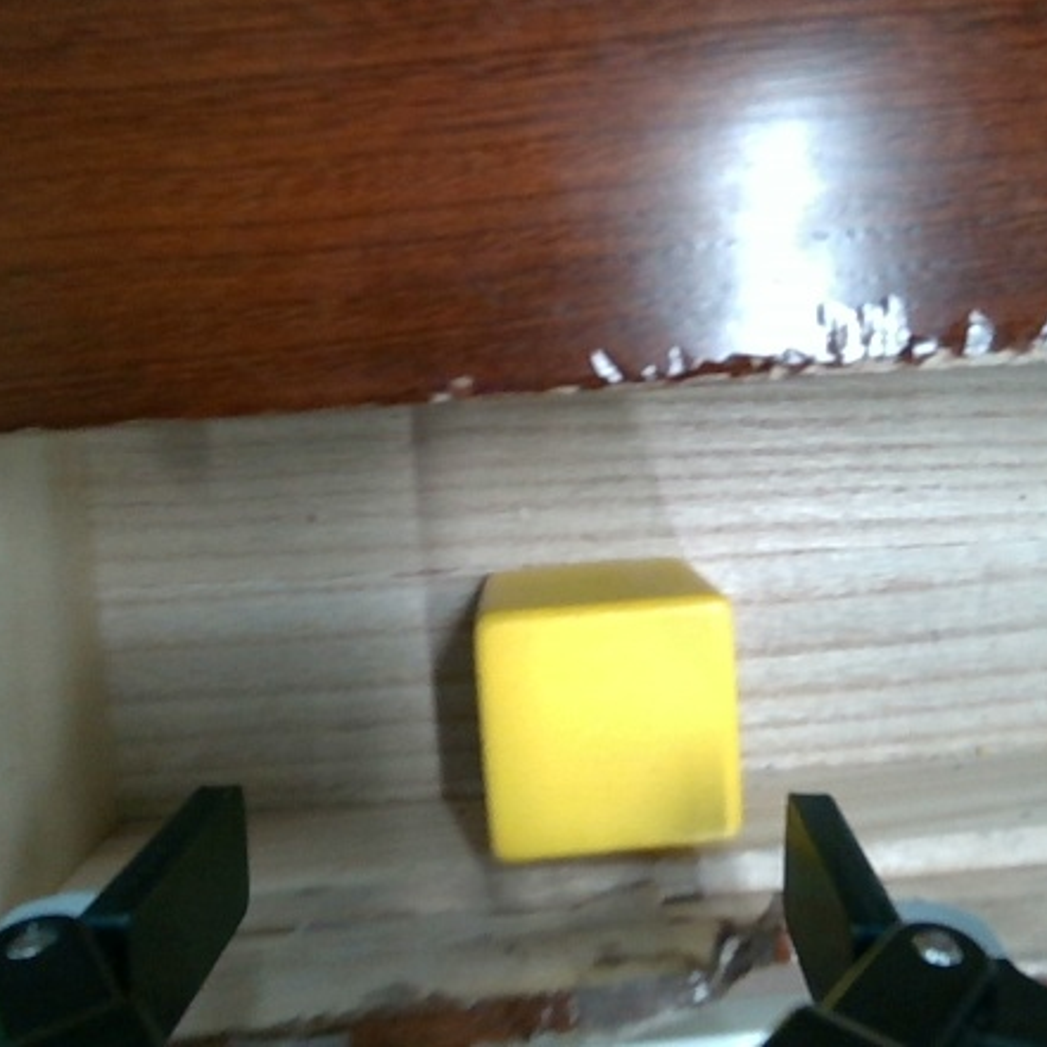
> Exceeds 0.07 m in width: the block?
no
